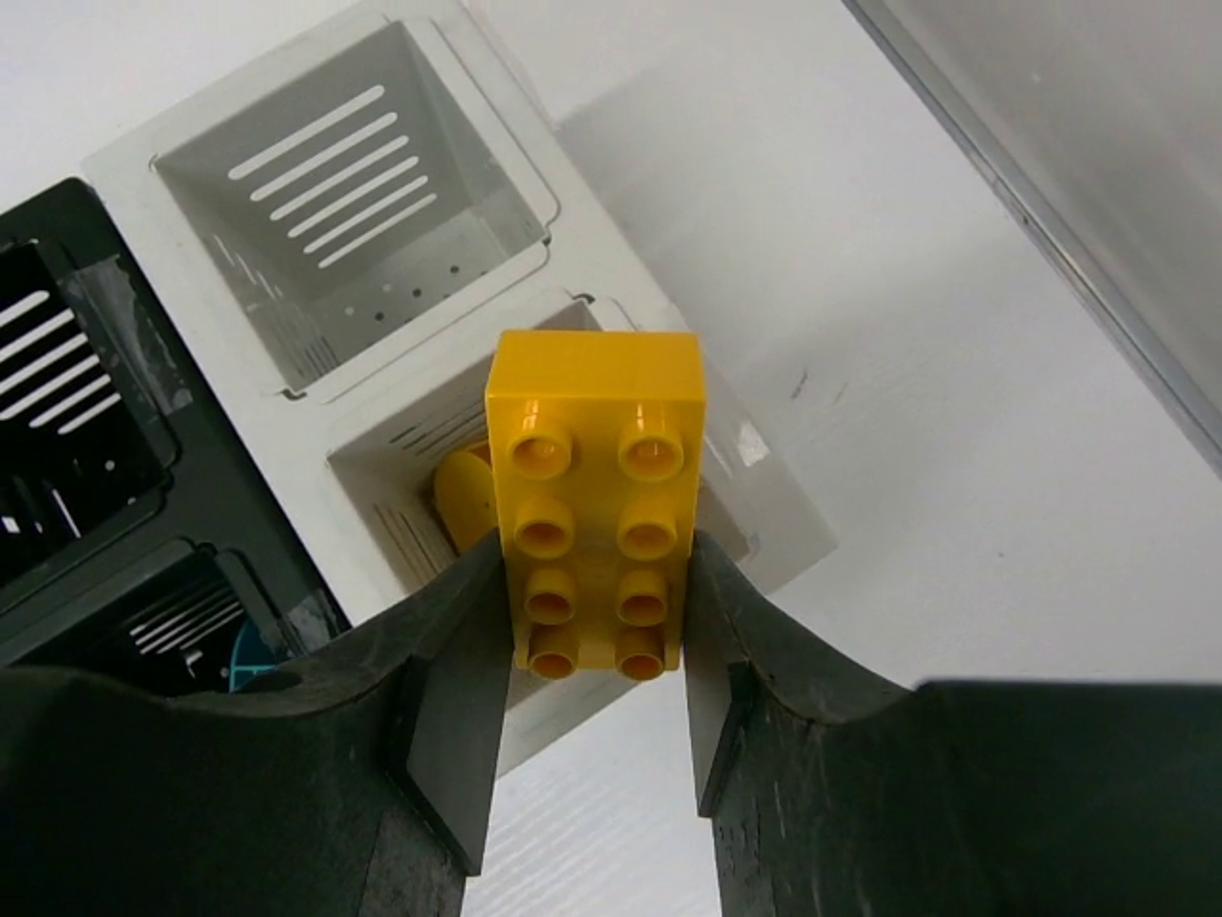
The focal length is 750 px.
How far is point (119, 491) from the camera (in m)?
0.281
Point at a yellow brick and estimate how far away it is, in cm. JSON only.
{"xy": [596, 411], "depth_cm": 10.9}
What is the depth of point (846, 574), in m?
0.302
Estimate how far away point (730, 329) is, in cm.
31.7
